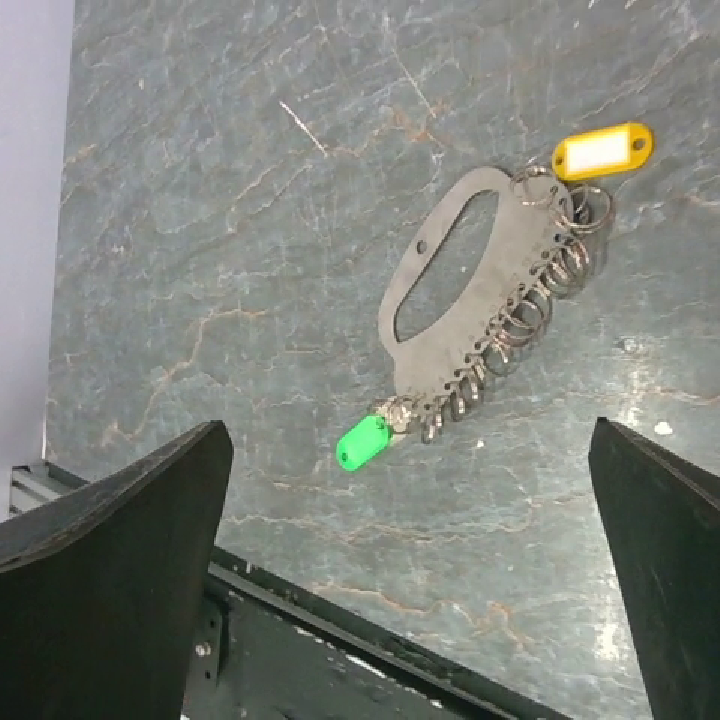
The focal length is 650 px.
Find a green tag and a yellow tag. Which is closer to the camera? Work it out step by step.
Green tag: at (365, 441), depth ≈ 39.6 cm
Yellow tag: at (608, 150), depth ≈ 30.5 cm
Compare the depths: 30.5 < 39.6
Answer: yellow tag
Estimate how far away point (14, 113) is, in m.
0.677
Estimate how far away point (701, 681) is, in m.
0.094
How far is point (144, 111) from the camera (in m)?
0.570
